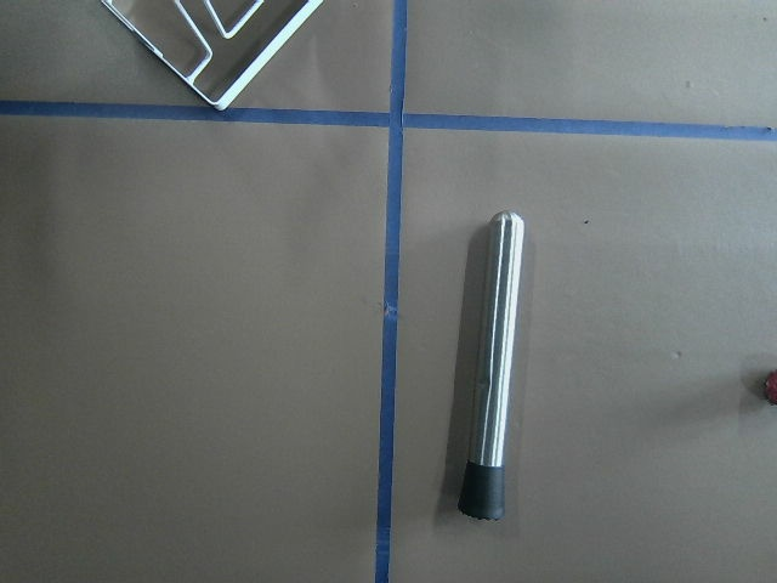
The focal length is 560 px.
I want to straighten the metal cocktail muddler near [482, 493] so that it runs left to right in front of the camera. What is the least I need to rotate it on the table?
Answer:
approx. 85°
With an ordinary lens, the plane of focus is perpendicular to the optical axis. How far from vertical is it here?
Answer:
approx. 88°
